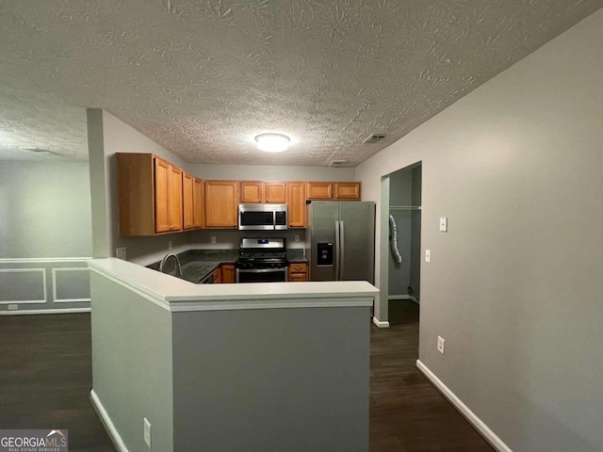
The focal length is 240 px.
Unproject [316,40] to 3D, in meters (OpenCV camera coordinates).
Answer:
(0.08, -0.96, 1.23)

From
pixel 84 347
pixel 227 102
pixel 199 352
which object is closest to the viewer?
pixel 199 352

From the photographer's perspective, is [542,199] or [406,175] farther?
[406,175]

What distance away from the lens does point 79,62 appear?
4.66 ft

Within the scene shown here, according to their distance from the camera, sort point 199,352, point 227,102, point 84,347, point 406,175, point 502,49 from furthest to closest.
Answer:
point 406,175 → point 84,347 → point 227,102 → point 502,49 → point 199,352

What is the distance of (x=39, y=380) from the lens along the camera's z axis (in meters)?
2.30

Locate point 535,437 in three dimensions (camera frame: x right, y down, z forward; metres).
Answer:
(1.33, 1.21, 1.36)

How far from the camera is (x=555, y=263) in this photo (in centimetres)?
127

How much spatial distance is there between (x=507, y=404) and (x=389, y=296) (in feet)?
10.6

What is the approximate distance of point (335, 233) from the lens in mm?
3645

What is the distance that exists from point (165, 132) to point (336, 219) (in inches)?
97.1

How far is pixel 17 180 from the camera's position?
3834 mm

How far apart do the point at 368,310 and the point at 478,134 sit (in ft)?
5.14

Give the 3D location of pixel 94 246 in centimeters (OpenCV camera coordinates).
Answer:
(-181, 18, 208)

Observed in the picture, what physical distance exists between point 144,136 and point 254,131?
128 cm

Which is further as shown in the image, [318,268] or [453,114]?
[318,268]

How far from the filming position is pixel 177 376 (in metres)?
1.07

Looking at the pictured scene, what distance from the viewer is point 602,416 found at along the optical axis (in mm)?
1093

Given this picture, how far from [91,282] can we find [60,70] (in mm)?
1496

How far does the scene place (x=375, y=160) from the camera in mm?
3590

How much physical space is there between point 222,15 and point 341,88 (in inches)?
34.6

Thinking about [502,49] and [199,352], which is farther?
[502,49]

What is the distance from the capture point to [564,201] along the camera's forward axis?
1.22m
